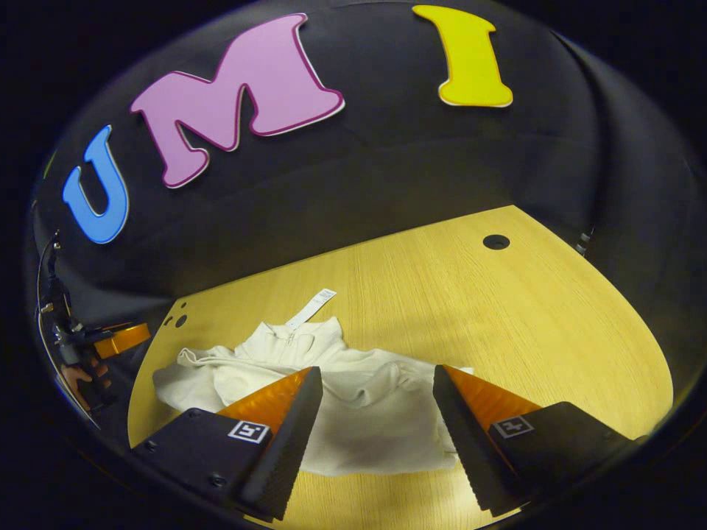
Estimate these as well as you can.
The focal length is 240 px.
Depth check: which is nearer the camera, the wooden table at pixel (527,324) or the white tag at pixel (310,308)?
Answer:
The wooden table.
Depth check: which is nearer the camera, the point at (445,355) or the point at (230,365)?
Answer:
The point at (445,355).
Depth check: which is nearer the camera, the point at (439,350) or the point at (427,375)?
Answer:
The point at (427,375).
Depth reading at the point at (456,326)?
Answer:
31.5 cm.
How long would a straight line from the white tag at pixel (310,308) to the point at (447,139) be?
Answer:
43.0 cm.
From the camera, how far is the point at (455,137)?
Answer:
31.3 cm.
The point at (447,139): less than 20 cm from camera? Yes or no?
Answer:
No.
